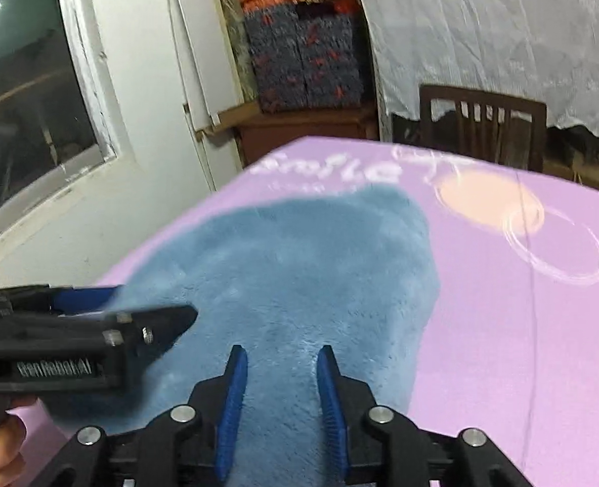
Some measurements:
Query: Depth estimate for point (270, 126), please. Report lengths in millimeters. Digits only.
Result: 1233
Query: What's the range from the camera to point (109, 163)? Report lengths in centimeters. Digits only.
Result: 96.0
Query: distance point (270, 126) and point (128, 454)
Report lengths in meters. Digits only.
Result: 1.299
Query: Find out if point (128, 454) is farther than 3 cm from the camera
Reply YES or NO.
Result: YES
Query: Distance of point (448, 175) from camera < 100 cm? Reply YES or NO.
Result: YES
